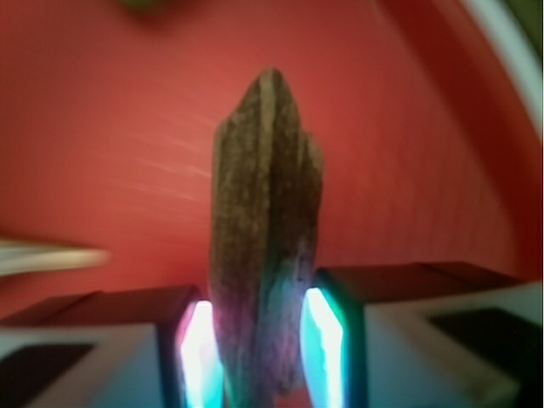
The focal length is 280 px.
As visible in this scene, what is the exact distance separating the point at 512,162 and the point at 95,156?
5.74 inches

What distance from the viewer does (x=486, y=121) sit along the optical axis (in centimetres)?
9.3

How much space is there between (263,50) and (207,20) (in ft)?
0.067

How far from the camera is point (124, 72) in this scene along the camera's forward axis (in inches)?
3.48

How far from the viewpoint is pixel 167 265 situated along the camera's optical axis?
0.308 ft

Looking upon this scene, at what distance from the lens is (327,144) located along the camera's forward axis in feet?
0.302

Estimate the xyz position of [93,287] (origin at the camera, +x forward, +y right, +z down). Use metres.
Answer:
(0.094, -0.057, 0.027)

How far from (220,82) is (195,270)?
63 millimetres

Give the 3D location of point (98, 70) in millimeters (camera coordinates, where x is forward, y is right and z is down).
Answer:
(88, -53, -45)

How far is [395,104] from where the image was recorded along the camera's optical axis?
9.1 centimetres

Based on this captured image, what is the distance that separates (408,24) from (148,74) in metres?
0.089

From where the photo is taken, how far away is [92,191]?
0.299 ft

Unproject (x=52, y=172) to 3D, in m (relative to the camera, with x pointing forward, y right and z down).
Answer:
(0.090, -0.069, -0.012)

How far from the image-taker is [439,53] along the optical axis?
0.296ft

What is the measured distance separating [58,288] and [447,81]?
15.3 centimetres

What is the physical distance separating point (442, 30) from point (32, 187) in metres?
0.151

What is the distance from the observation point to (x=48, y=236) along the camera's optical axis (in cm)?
9.1

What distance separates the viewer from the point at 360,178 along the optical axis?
0.093 meters
